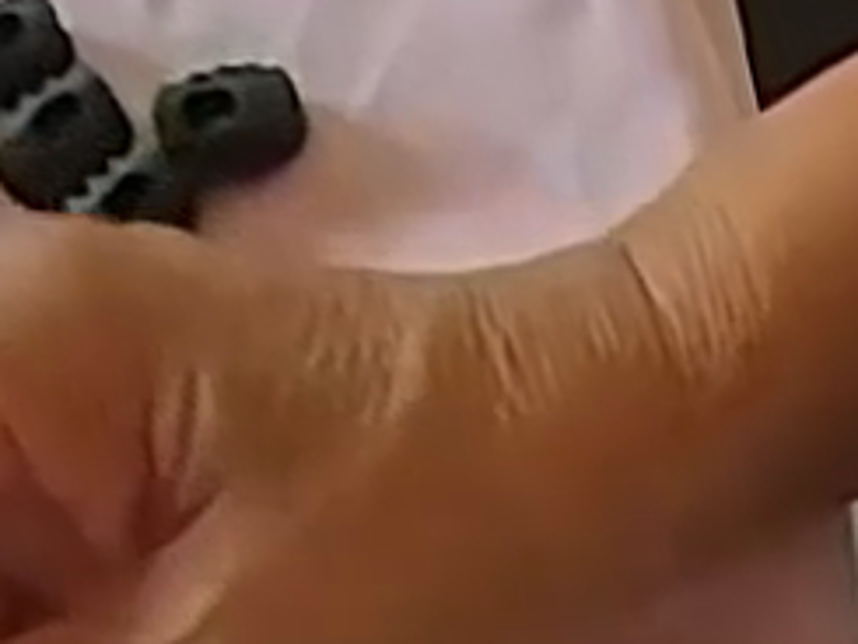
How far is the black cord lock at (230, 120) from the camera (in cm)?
35.8
